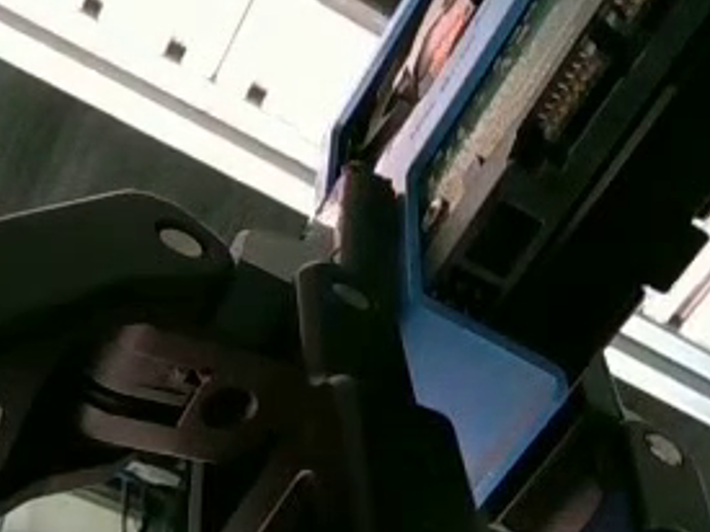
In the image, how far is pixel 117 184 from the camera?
1.371 m

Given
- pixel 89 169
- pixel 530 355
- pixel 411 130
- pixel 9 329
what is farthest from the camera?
pixel 89 169

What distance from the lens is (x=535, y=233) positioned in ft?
0.430

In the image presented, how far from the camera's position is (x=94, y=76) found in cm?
47.1

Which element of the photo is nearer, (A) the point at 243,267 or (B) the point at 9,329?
(B) the point at 9,329

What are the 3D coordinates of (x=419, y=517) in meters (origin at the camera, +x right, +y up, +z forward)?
(0.006, -0.022, 0.087)

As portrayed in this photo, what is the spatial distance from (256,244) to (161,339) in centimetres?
2.5

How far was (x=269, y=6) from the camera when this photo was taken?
0.457 m

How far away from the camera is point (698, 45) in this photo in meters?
0.120

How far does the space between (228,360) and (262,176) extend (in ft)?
1.257

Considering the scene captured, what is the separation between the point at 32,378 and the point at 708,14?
0.274 ft

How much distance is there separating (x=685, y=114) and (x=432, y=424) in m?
0.051

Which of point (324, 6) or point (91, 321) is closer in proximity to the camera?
point (91, 321)

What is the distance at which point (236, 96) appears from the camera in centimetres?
47.4

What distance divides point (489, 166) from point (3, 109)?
129.2 centimetres

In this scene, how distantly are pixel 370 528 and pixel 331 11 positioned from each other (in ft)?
1.296

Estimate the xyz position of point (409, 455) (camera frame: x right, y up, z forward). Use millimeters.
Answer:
(5, -18, 95)

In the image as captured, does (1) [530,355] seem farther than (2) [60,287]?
Yes

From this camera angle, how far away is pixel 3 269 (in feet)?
0.319

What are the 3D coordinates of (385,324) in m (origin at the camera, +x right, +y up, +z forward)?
(0.004, -0.007, 0.117)

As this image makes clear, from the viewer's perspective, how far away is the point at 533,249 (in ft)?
0.432

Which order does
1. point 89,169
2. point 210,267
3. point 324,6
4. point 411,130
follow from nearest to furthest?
point 210,267, point 411,130, point 324,6, point 89,169

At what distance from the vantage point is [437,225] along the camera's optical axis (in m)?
0.146
